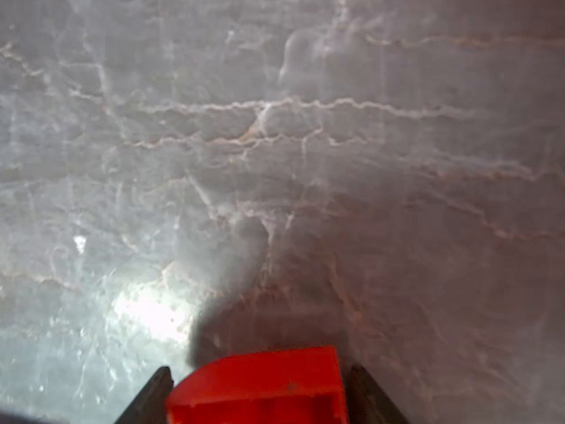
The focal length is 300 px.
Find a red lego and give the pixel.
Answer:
(264,422)

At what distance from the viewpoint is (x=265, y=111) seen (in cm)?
9.2

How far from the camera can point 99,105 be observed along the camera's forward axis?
0.095m

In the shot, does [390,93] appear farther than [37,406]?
No

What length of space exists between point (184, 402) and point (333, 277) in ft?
0.178

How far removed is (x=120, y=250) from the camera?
100 millimetres

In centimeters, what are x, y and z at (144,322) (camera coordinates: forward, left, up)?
(10.3, 4.9, -3.7)

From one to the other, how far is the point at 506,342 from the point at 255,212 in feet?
0.274

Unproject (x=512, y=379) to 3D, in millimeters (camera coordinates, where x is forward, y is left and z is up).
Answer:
(97, -69, -47)

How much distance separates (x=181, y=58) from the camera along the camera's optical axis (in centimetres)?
9.2

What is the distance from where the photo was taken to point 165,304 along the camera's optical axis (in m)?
0.102

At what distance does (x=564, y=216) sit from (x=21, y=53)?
174mm

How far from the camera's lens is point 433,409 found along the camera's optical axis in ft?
0.327

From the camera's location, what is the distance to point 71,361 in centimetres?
10.7

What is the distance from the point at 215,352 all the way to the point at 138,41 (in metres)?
0.099

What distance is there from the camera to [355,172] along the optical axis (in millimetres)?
93
